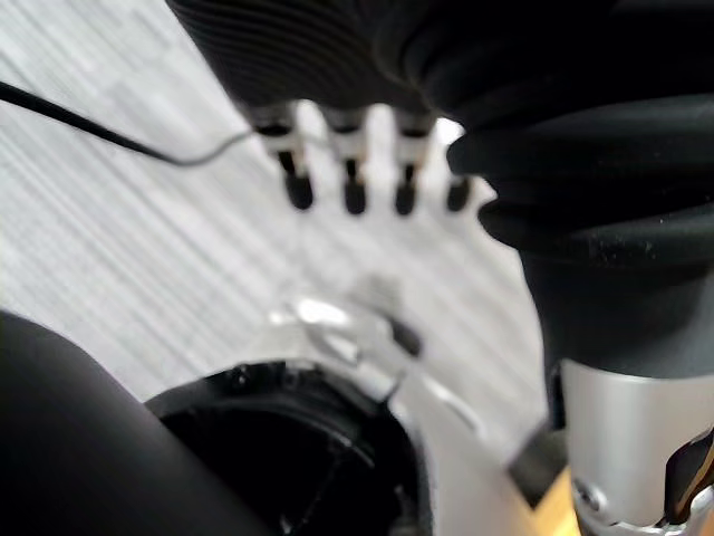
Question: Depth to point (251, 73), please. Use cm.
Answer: 8.4 cm.

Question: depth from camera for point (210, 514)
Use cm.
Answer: 10.2 cm.

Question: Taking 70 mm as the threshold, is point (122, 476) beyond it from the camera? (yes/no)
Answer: Yes.

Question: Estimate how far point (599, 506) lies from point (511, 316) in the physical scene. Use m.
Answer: 0.598 m.

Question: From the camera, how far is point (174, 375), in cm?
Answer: 53.3 cm.

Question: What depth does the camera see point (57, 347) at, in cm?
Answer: 11.7 cm.

